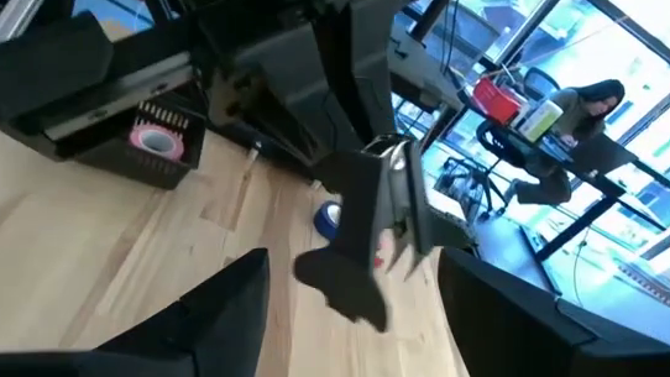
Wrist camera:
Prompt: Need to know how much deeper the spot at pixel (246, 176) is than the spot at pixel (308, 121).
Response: Approximately 42.8 centimeters.

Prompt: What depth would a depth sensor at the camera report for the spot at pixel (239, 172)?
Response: Approximately 55.7 centimeters.

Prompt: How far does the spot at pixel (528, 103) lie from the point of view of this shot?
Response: Approximately 234.5 centimeters.

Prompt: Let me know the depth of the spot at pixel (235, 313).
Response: Approximately 7.4 centimeters.

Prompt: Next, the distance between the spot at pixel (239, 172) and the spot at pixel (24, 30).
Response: Approximately 30.2 centimeters.

